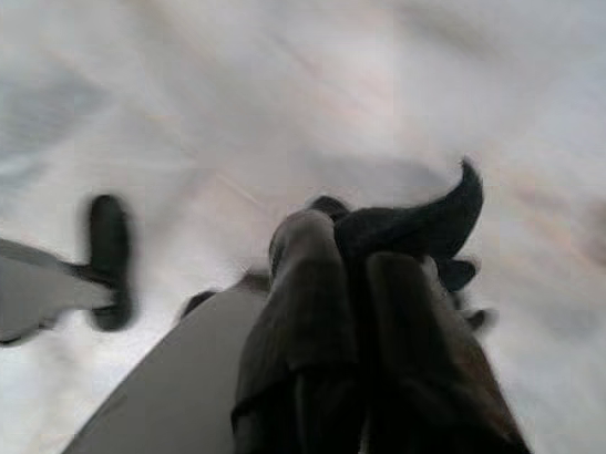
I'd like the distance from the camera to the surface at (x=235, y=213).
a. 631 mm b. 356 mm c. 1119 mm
a
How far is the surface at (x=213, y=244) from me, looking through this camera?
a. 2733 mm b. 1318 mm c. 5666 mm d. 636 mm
d
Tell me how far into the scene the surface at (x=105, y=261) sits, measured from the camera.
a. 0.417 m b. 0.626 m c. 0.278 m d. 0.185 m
b
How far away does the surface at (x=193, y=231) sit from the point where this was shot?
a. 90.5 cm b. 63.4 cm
b
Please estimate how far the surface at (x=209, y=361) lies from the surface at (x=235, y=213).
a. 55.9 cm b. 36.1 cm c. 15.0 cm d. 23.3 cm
a
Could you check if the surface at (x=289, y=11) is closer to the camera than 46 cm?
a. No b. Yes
a
